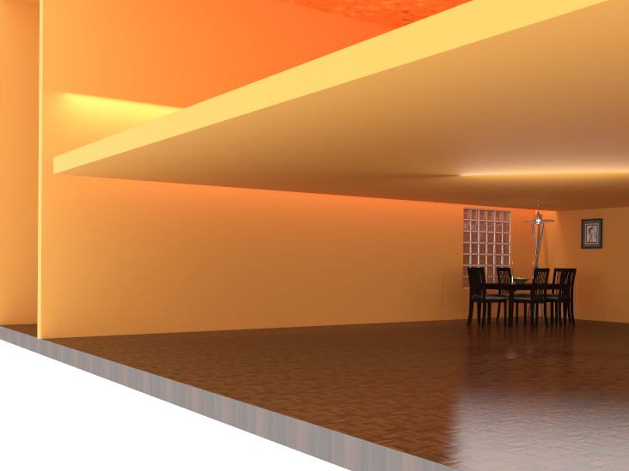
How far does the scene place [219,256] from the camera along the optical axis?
9291mm

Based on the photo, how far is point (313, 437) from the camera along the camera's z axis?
388 cm

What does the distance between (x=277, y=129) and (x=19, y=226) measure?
19.8ft

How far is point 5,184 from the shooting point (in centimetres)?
982

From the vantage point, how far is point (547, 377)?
565 centimetres

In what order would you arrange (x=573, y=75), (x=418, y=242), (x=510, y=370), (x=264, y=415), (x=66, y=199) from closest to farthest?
(x=573, y=75)
(x=264, y=415)
(x=510, y=370)
(x=66, y=199)
(x=418, y=242)

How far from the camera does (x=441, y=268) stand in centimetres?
1143

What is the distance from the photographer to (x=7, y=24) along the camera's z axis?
9896 millimetres

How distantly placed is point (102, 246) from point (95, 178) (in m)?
0.75

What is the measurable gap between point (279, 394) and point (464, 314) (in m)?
7.36

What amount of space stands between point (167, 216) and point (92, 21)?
2.30 m

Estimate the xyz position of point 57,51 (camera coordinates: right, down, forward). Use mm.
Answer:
(-2756, -1975, 8244)

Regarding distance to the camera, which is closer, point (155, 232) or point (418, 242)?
point (155, 232)

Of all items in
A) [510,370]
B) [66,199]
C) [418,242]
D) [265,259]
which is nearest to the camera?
[510,370]

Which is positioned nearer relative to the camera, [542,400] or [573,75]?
[573,75]

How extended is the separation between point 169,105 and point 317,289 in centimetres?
305

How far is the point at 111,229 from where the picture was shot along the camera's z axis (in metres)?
8.52

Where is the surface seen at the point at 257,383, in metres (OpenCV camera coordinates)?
(-0.39, 1.02, 5.18)

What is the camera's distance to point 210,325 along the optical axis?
919 centimetres

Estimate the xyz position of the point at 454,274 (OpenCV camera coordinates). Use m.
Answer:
(2.14, 0.60, 11.59)

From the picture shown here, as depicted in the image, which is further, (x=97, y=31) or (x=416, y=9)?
(x=416, y=9)

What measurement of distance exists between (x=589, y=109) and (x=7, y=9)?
26.6ft

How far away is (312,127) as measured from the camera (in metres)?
4.98
